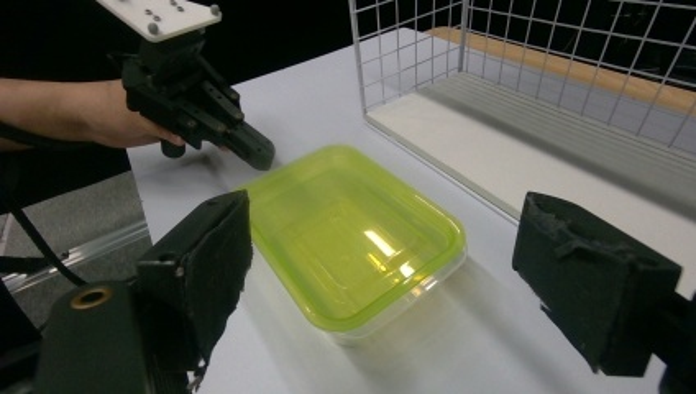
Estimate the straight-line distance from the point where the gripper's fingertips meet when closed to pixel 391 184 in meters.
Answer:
0.161

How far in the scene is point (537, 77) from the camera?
1.403 feet

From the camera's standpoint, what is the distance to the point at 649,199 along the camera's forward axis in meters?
0.264

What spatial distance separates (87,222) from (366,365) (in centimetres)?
150.1

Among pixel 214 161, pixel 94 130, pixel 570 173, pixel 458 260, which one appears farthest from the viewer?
pixel 214 161

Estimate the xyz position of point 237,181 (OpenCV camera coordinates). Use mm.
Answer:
(-114, -16, 369)

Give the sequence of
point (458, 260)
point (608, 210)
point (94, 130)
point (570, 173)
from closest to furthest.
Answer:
point (458, 260) < point (608, 210) < point (570, 173) < point (94, 130)

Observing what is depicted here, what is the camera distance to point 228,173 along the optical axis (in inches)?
14.98

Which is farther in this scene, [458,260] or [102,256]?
[102,256]

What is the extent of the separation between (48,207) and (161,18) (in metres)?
1.610

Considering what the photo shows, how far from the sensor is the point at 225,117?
0.303m

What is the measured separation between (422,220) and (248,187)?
0.440 ft

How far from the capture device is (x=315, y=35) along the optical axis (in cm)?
106.5

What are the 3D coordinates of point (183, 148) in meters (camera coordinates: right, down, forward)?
(-0.167, -0.049, 0.361)

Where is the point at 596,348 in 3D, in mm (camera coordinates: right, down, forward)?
(47, 29, 67)

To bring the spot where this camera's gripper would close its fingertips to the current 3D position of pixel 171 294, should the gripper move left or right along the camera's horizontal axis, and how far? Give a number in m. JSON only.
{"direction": "left", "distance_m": 0.039}

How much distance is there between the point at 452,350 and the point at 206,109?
26.9 cm

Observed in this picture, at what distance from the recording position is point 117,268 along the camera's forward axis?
1160mm

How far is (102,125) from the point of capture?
0.332m

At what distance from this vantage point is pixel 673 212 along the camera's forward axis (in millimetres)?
253

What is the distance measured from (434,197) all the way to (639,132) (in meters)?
0.194

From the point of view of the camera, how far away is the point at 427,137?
36.0 centimetres

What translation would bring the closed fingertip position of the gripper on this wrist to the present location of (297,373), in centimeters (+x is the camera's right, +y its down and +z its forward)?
(-3.9, 10.1, 10.3)

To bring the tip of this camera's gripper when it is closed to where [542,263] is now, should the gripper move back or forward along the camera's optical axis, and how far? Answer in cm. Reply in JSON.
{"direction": "back", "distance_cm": 3.0}

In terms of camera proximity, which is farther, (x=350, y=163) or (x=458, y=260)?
(x=350, y=163)

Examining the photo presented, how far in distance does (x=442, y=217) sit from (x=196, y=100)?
0.230 metres

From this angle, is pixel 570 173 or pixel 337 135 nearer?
pixel 570 173
